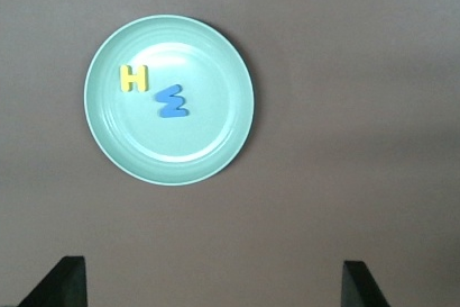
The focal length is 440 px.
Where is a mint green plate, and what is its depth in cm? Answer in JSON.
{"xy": [169, 120], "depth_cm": 52.9}
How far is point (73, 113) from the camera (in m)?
0.541
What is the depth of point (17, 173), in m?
0.560
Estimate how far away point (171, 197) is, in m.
0.552
